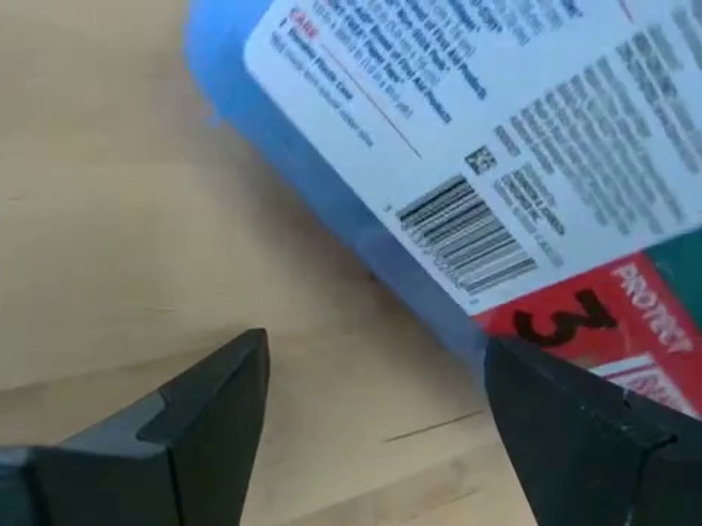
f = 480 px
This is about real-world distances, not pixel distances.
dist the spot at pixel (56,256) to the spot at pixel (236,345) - 3.8 centimeters
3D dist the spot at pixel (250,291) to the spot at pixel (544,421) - 6.3 centimeters
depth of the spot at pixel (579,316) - 9.3 centimeters
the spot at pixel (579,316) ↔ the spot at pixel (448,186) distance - 3.7 centimeters
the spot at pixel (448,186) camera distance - 8.5 centimeters
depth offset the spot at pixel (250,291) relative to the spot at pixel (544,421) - 2.2 centimeters
